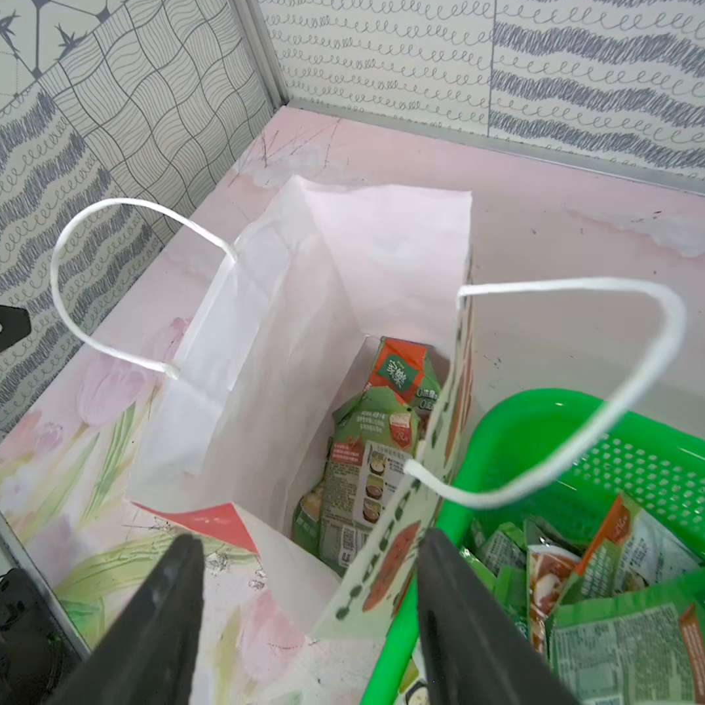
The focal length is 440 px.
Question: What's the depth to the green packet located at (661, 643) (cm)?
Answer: approximately 26.3cm

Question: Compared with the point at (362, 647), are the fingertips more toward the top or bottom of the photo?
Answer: top

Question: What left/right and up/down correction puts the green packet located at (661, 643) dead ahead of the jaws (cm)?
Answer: right: 21.3cm, down: 20.0cm

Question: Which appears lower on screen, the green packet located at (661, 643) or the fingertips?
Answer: the green packet located at (661, 643)

